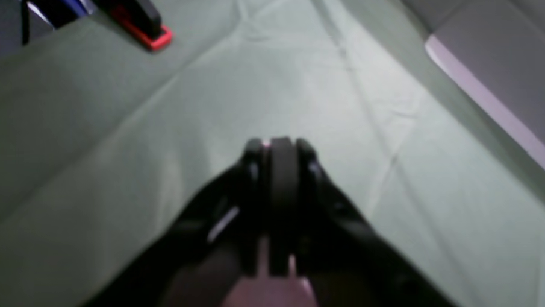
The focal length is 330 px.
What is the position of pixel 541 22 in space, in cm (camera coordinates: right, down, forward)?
(38.3, -18.6, 47.7)

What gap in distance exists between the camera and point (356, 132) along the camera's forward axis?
0.391 metres

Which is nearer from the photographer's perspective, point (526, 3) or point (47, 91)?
point (47, 91)

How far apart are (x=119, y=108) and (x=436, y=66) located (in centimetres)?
48.5

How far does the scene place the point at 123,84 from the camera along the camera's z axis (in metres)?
0.302

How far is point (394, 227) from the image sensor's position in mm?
342

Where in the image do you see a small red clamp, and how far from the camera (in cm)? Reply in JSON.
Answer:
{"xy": [146, 41], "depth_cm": 32.8}

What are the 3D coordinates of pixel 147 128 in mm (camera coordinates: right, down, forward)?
(-109, -22, 288)

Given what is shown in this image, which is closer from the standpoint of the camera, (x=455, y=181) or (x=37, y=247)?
(x=37, y=247)

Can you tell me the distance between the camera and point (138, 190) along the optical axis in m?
0.258

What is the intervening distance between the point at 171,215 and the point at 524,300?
41.4 cm

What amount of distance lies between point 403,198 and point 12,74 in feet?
1.278

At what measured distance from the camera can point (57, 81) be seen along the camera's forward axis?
0.917 feet

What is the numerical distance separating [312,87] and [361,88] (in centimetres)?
7.7

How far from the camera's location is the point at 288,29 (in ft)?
1.430

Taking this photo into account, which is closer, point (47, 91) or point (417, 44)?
point (47, 91)

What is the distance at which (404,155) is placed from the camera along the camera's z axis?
1.325 feet

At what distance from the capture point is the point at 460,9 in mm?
533
